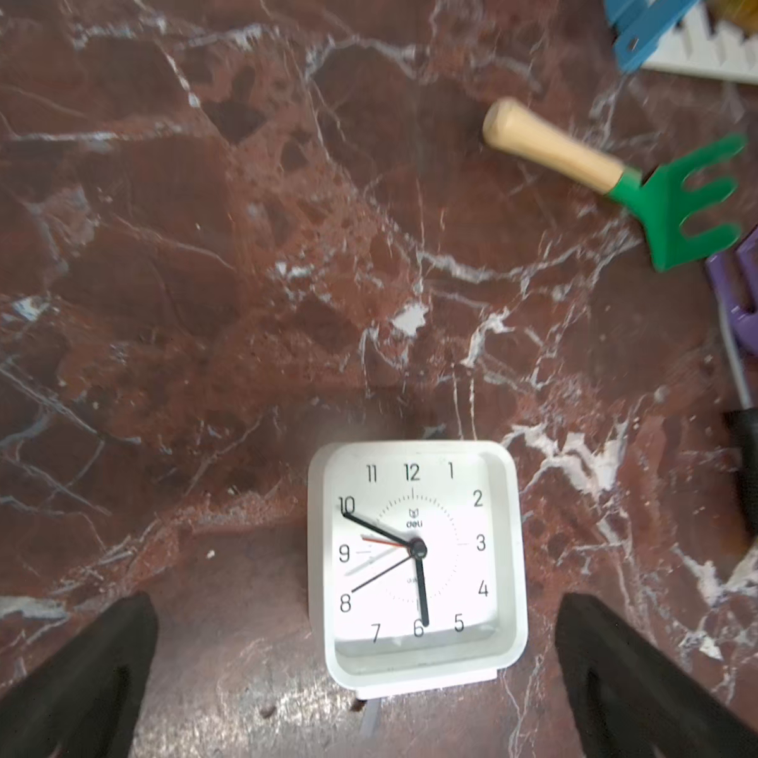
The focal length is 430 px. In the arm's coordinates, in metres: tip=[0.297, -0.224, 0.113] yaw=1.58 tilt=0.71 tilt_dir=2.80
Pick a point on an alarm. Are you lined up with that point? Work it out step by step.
Alarm: pixel (416, 543)
Where the gripper would land if it went straight down: (289, 539)
Error right in the image: about 0.047 m
Error up in the image: about 0.002 m
Image right, in the arm's axes = (cos(yaw), sin(yaw)) = (cos(1.58), sin(1.58)) = (-0.009, 1.000)
Image up, in the arm's axes = (-sin(yaw), cos(yaw)) = (-1.000, -0.009)
Move = error right * image right + error up * image up = 0.047 * (-0.009, 1.000) + 0.002 * (-1.000, -0.009) = (-0.002, 0.047) m
Goal = tip + move = (0.297, -0.224) + (-0.002, 0.047) = (0.295, -0.177) m
Distance to move = sqrt((-0.002)^2 + 0.047^2) = 0.047 m
Lined up (within 0.02 m)? 0.047 >= 0.02, so no
